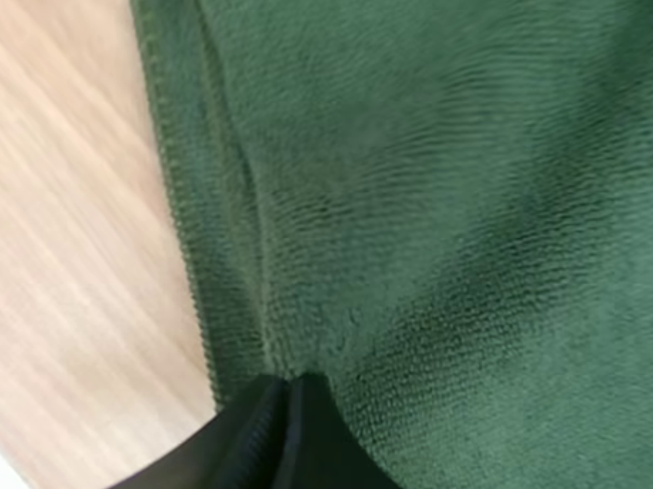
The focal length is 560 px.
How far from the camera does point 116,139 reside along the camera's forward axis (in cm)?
16.0

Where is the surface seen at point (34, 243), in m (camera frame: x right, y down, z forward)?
(-0.081, 0.000, 0.157)

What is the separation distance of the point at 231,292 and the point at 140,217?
3.6 centimetres

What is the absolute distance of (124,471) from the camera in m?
0.159

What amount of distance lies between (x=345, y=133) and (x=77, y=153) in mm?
76

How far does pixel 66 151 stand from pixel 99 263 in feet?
0.107

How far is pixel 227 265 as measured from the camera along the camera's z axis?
0.152 meters

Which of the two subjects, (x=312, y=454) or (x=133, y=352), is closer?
(x=312, y=454)

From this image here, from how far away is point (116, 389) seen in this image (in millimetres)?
159

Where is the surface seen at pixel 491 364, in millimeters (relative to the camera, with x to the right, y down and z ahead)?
(45, 33, 150)

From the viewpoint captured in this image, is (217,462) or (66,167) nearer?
(217,462)

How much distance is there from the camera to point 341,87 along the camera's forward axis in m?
0.158

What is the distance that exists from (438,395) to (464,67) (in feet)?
0.305

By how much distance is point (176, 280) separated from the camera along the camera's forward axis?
16.2 centimetres

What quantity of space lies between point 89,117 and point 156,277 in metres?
0.049

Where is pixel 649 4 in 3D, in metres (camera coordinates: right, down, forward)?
(0.096, -0.071, 0.161)

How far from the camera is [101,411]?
0.159 metres

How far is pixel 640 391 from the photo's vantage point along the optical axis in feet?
0.526

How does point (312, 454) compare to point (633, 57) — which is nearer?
point (312, 454)

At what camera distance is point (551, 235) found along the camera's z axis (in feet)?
0.499

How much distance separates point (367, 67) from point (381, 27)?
1.2 cm
